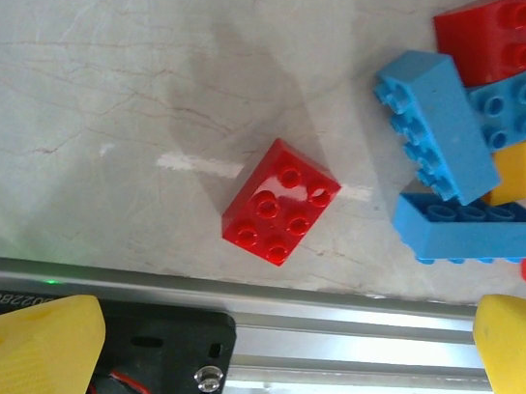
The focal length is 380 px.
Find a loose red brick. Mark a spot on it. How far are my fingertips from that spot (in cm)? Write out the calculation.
Where the fingertips would meet: at (288, 315), depth: about 9.3 cm
Loose red brick: at (281, 199), depth: about 16.2 cm
Ahead = object depth - fingertip depth = 16.2 - 9.3 = 6.9 cm
Right of the fingertips: about -0.2 cm
Down from the fingertips: about -2.4 cm
Straight-line distance = sqrt(ahead^2 + right^2 + down^2) = sqrt(6.9^2 + (-0.2)^2 + (-2.4)^2) = 7.3 cm
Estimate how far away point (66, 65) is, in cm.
14.8
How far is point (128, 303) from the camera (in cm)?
19.4
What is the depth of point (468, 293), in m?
0.227
